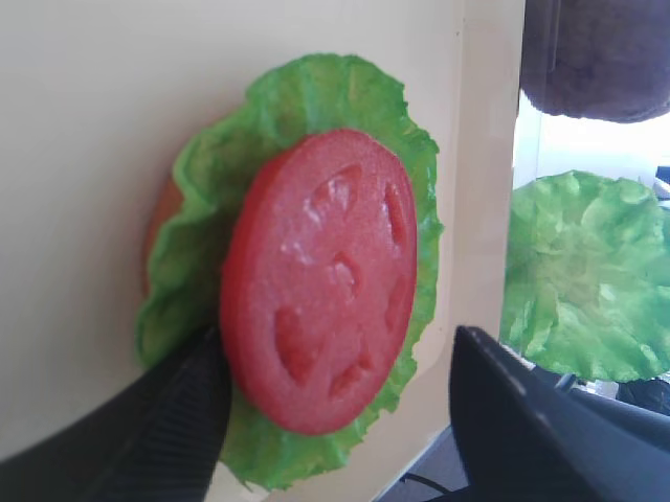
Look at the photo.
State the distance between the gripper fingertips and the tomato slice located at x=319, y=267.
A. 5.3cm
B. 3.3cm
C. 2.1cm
C.
